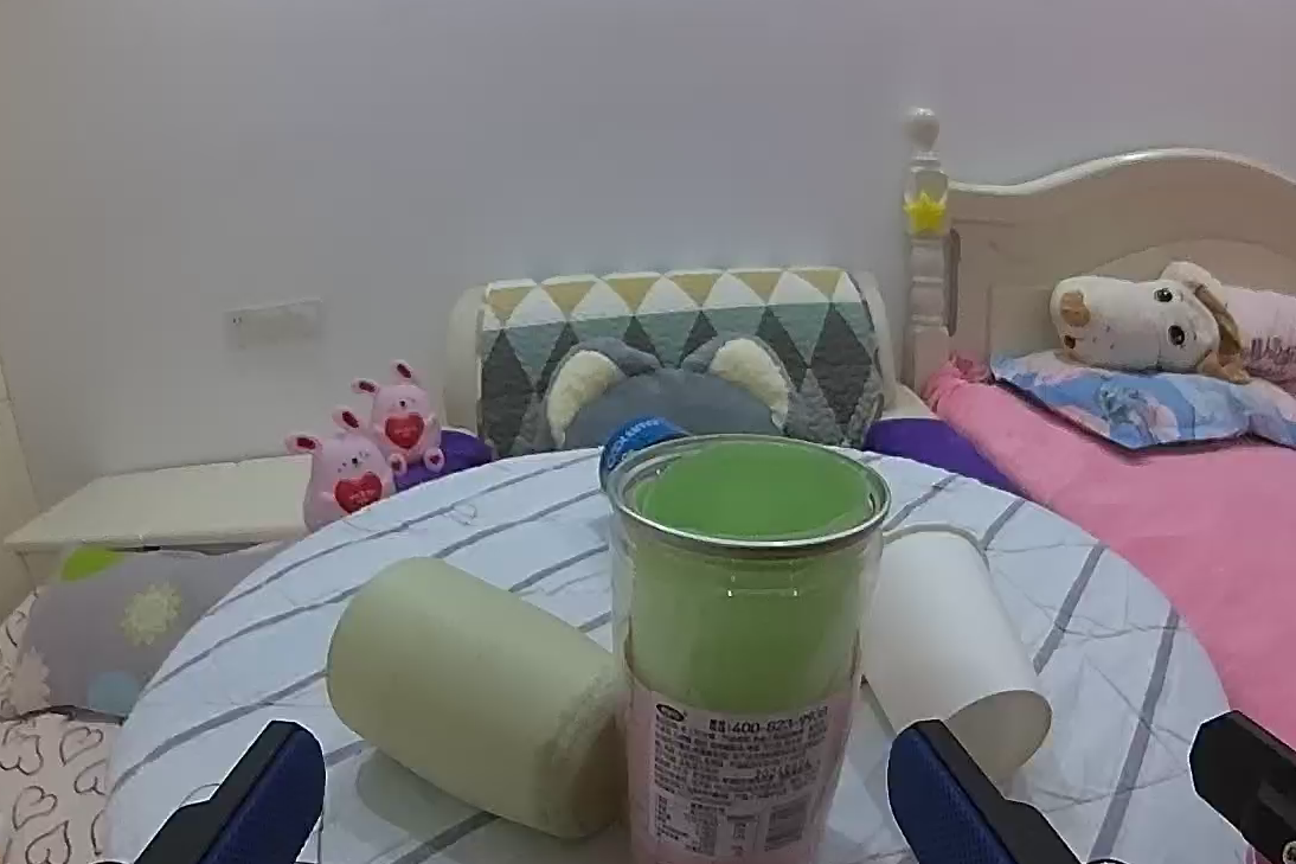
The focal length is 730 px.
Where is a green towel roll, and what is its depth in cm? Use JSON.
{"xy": [455, 676], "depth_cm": 22.7}
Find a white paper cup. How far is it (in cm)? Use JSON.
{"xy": [943, 654], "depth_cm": 22.5}
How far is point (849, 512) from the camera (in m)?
0.169
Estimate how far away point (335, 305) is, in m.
1.353
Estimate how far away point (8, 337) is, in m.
1.414
